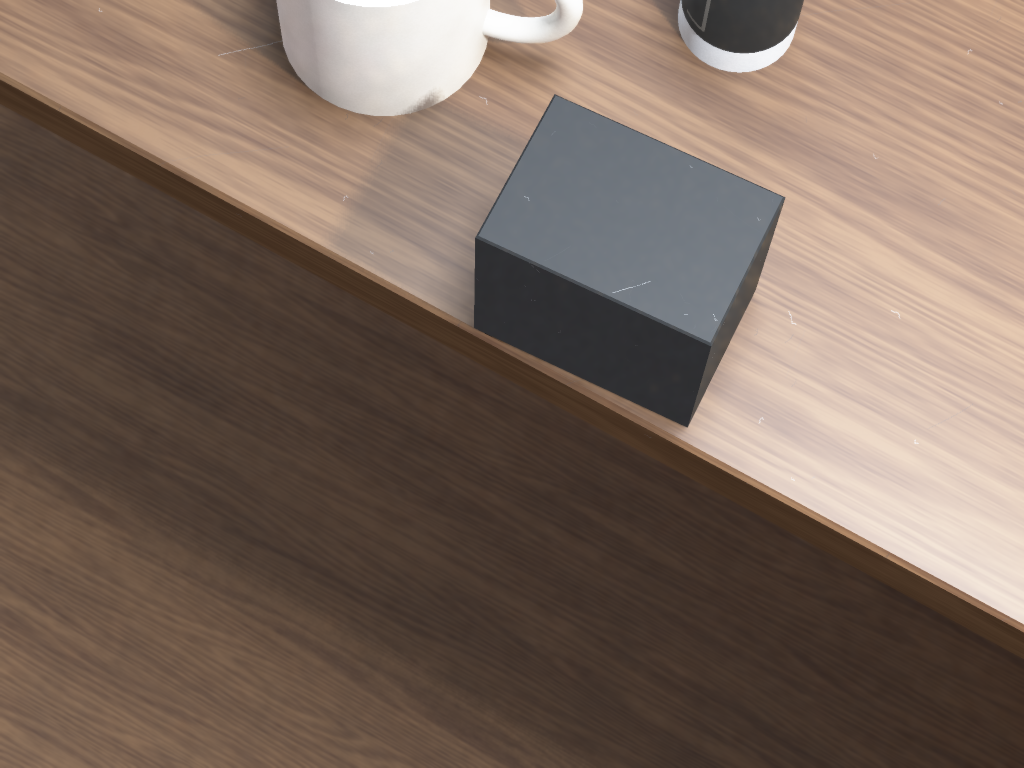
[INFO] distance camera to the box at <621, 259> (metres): 0.7
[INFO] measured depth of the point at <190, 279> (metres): 1.6
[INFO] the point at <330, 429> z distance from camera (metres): 1.5
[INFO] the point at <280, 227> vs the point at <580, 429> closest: point at <280, 227>
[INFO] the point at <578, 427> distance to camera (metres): 1.5
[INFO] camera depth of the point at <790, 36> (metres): 0.8
